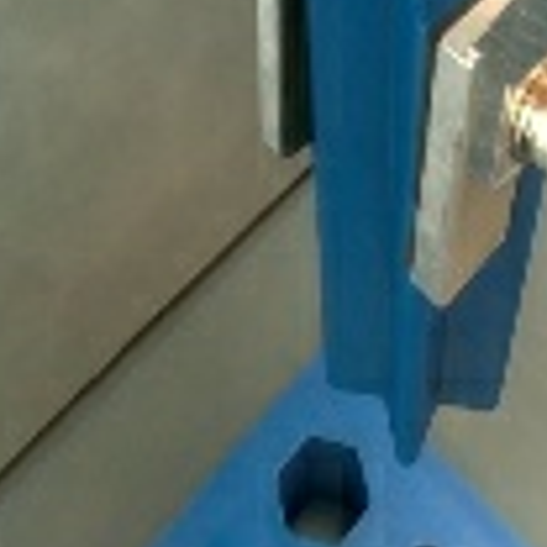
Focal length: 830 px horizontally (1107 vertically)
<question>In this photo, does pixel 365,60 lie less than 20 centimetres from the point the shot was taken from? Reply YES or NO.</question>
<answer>YES.</answer>
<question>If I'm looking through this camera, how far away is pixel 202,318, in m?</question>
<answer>Roughly 0.488 metres.</answer>
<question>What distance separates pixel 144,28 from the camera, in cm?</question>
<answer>Roughly 47.5 centimetres.</answer>
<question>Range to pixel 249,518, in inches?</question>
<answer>Roughly 14.6 inches.</answer>
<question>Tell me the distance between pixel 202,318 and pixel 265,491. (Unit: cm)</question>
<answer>Roughly 13.0 centimetres.</answer>
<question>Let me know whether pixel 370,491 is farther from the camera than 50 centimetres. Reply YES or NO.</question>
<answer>NO.</answer>
